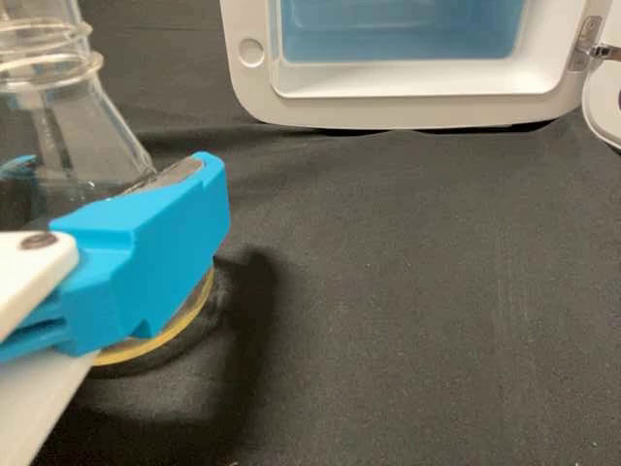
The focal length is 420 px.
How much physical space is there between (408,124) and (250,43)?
13.3 centimetres

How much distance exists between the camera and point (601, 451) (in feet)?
0.445

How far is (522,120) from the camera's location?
12.83 inches

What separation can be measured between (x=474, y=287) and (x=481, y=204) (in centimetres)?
7.3

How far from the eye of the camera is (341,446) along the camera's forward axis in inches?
5.55

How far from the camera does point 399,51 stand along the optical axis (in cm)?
41.2

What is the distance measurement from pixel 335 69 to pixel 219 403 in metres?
0.306

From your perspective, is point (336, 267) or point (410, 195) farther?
point (410, 195)

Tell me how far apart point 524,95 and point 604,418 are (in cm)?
24.4

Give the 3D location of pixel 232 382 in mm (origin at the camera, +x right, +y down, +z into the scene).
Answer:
(-28, 57, 162)

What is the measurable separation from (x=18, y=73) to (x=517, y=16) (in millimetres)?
390

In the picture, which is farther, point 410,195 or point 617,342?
point 410,195

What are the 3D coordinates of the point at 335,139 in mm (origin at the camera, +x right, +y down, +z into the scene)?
(22, -74, 329)

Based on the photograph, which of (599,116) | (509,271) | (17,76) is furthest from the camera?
(599,116)

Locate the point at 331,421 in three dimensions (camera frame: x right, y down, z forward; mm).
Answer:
(9, 65, 148)

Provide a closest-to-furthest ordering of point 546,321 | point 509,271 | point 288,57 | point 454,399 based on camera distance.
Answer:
point 454,399
point 546,321
point 509,271
point 288,57

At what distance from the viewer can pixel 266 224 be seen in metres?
0.242

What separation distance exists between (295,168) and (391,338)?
156mm

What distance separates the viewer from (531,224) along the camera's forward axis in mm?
232

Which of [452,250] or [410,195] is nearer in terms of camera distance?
[452,250]

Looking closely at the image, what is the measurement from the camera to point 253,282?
20.4 cm

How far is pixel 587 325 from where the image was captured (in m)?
0.176

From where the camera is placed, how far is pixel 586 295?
0.189 meters
